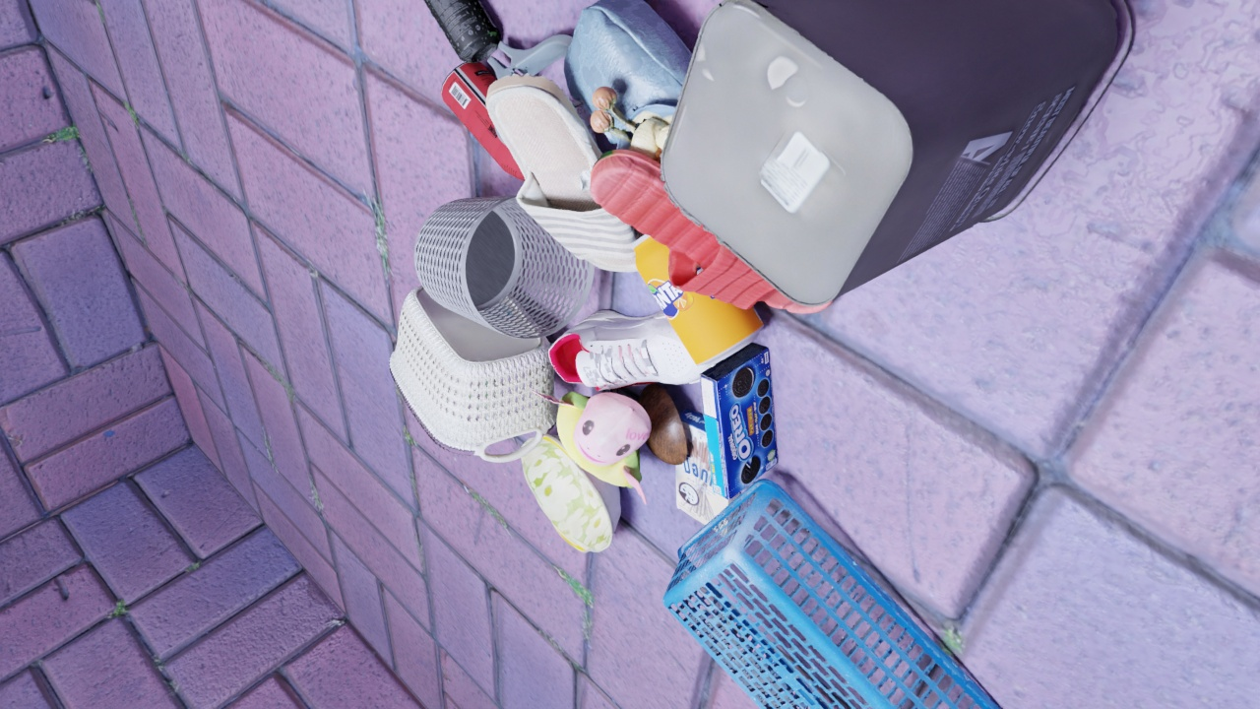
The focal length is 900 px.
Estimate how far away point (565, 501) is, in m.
1.24
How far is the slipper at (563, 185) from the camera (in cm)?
89.2
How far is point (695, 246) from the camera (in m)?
0.77
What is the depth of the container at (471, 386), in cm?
117.9
